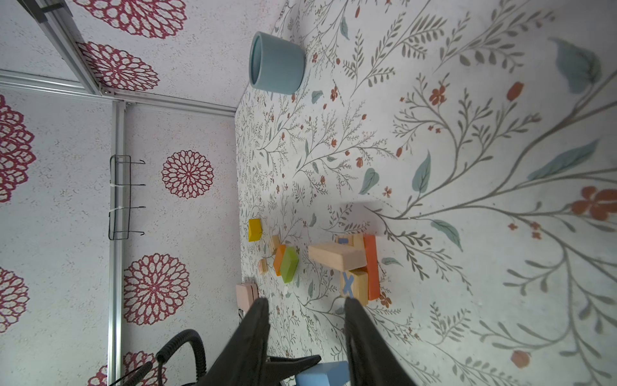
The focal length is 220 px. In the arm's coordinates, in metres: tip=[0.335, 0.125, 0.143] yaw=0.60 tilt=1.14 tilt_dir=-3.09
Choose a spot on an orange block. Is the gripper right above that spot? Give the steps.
Orange block: at (281, 247)
Where the gripper would land: (461, 263)
Offset right in the image ≈ -0.318 m
Offset up in the image ≈ -0.051 m (measured in the arm's xy plane; from this camera angle, the point appears above the landing spot)
Image right, in the arm's axes = (cos(yaw), sin(yaw)) = (cos(0.60), sin(0.60)) = (0.825, 0.565)
Image up, in the arm's axes = (-sin(yaw), cos(yaw)) = (-0.565, 0.825)
Move = offset right × image right + offset up × image up = -0.318 × (0.825, 0.565) + (-0.051) × (-0.565, 0.825) = (-0.234, -0.222) m
Target = tip + move = (0.335, 0.125) + (-0.234, -0.222) = (0.101, -0.097) m
Length of the move = √((-0.234)² + (-0.222)²) = 0.323 m
Lined up (within 0.02 m)? 0.323 ≥ 0.02, so no
